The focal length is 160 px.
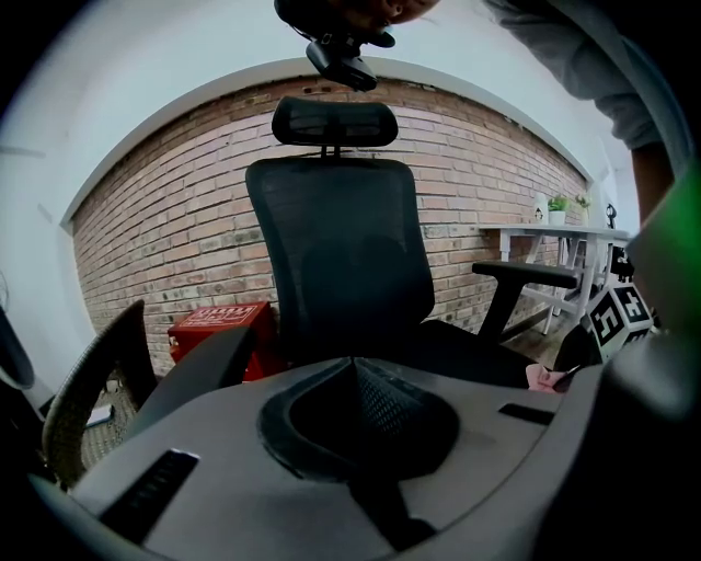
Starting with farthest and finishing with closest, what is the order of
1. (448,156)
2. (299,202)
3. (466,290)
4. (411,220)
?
(466,290), (448,156), (411,220), (299,202)

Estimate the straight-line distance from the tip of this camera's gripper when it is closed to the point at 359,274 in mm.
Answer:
318

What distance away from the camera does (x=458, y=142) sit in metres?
0.54

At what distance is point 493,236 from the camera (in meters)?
0.64

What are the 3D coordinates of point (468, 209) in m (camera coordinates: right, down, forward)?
(0.524, -0.293, 0.604)

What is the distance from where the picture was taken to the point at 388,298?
43.9 centimetres

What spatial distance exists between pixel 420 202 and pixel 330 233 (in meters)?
0.40

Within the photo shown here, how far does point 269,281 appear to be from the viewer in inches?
22.82

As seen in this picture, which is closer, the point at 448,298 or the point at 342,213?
the point at 342,213

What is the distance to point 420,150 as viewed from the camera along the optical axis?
1.758 feet

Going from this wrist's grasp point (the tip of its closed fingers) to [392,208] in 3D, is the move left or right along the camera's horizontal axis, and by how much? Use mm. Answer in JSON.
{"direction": "right", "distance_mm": 121}

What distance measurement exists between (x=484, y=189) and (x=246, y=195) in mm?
1025

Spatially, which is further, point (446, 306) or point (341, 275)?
point (446, 306)

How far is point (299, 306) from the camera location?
1.232 ft

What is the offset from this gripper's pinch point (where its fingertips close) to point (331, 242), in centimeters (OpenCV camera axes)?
(-5.4, -13.8, 30.1)

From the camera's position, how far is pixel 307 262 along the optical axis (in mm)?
391

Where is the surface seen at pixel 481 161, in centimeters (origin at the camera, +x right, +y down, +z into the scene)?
(63.6, -55.3, 56.7)

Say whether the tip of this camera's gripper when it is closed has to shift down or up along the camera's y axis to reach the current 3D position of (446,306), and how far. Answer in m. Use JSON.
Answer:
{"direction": "down", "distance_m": 0.084}

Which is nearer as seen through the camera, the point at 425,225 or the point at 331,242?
the point at 331,242

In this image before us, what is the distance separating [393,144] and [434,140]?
0.20 meters

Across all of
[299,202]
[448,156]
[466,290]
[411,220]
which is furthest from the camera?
[466,290]

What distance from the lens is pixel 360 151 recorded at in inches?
20.38

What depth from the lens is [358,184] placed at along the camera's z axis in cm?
44.5

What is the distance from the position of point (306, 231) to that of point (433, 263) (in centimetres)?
51.2

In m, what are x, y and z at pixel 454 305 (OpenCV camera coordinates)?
(0.486, 0.135, 0.683)

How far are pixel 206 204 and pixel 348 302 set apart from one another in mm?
659

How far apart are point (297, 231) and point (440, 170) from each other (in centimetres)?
62.7
